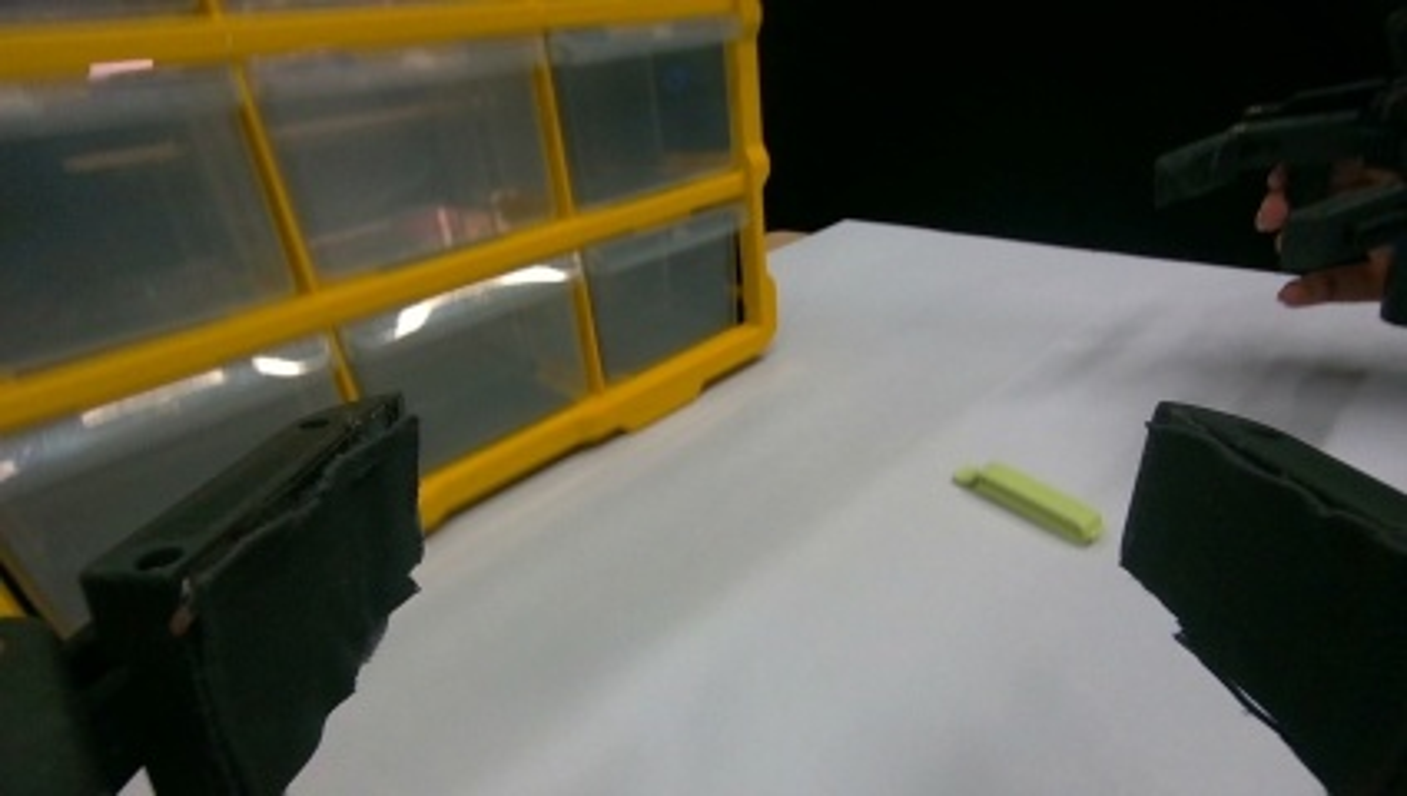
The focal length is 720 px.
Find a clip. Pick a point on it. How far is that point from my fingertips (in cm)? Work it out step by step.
Where the fingertips would meet: at (768, 439), depth ≈ 11.2 cm
Clip: at (1030, 499), depth ≈ 29.9 cm
Ahead = object depth − fingertip depth = 29.9 − 11.2 = 18.7 cm
Right of the fingertips ≈ 12.7 cm
Down from the fingertips ≈ 3.6 cm
Total distance = √(ahead² + right² + down²) = √(18.7² + 12.7² + 3.6²) = 22.9 cm
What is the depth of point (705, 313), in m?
0.43
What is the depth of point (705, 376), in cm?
42.6
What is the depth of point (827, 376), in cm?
44.0
